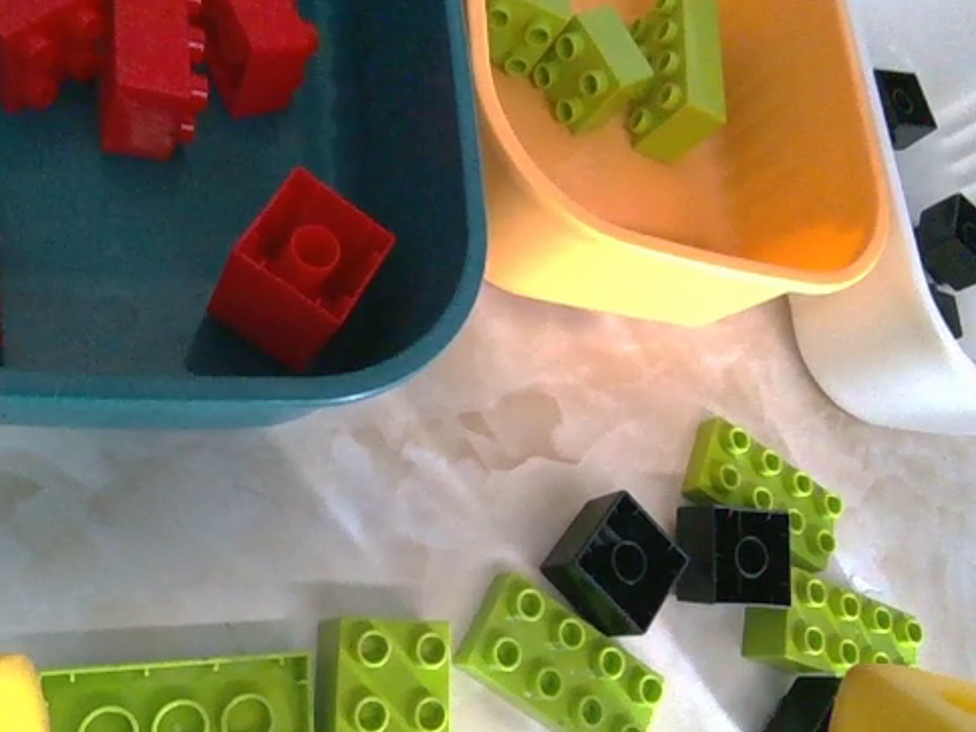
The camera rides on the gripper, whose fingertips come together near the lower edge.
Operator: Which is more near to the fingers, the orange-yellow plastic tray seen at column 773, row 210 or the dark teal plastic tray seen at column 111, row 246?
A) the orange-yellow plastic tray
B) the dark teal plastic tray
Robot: B
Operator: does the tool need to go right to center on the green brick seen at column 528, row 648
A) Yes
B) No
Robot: A
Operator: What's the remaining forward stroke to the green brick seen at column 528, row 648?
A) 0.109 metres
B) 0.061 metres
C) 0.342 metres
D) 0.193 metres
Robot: A
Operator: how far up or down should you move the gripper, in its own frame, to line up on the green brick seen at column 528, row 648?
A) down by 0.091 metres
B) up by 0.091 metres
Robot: A
